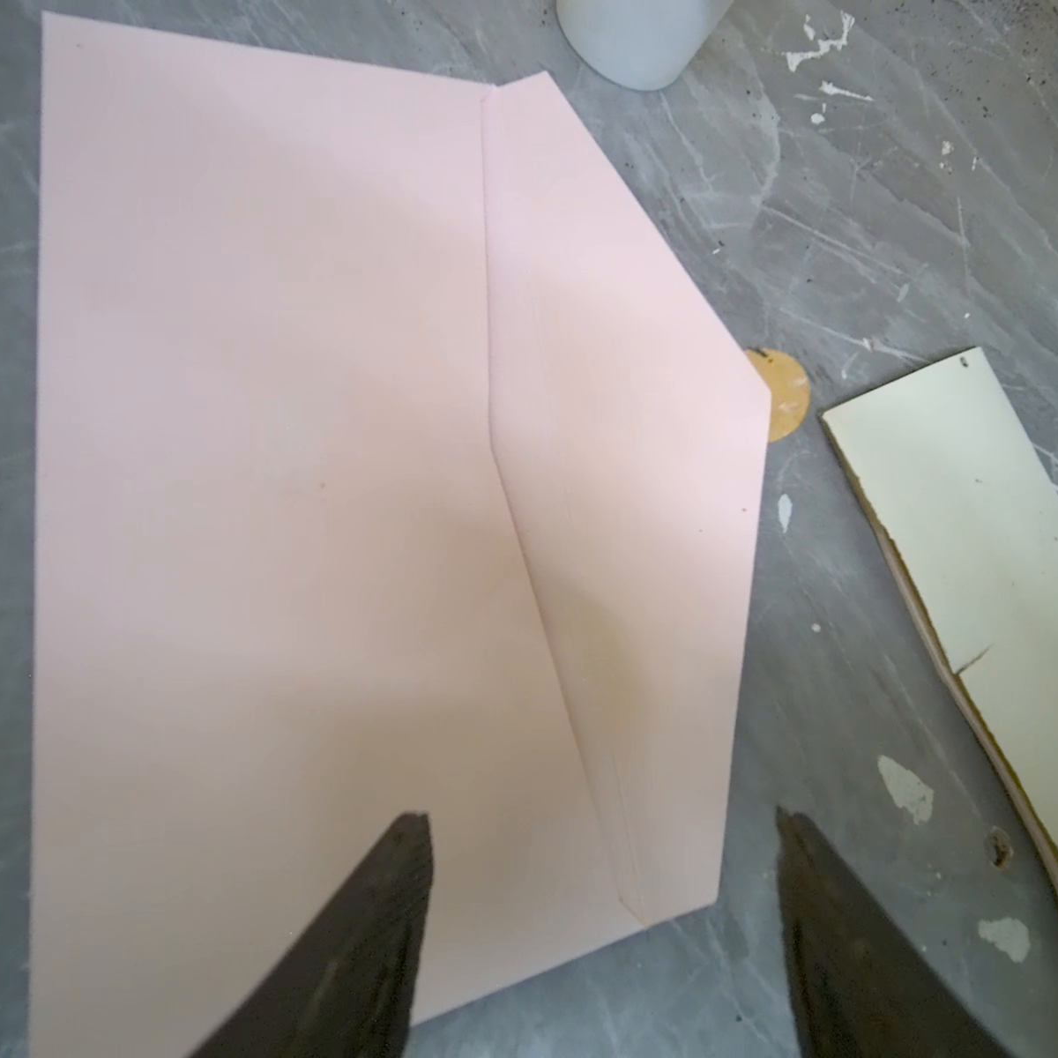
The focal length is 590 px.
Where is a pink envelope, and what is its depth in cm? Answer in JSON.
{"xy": [403, 402], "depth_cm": 14.6}
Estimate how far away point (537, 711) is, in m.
0.138
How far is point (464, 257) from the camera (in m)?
0.163
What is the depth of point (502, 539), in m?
0.146
